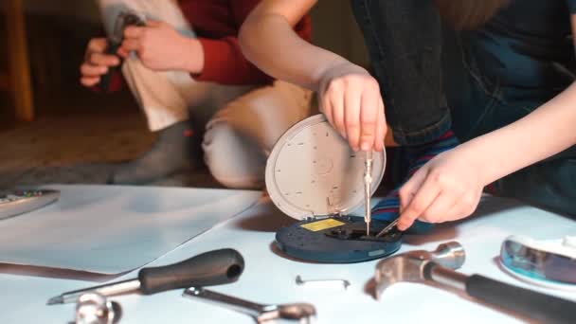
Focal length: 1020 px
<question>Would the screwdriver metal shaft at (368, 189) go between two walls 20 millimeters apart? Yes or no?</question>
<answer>Yes</answer>
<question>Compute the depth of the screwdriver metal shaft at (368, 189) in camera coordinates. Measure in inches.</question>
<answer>~42.8 inches</answer>
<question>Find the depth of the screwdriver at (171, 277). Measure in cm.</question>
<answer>~99.9 centimeters</answer>
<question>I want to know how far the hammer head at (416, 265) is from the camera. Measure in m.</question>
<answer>~0.990 meters</answer>
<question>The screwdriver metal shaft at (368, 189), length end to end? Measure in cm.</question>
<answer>~9.0 centimeters</answer>
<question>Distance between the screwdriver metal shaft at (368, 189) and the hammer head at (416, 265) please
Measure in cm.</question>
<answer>~12.6 centimeters</answer>
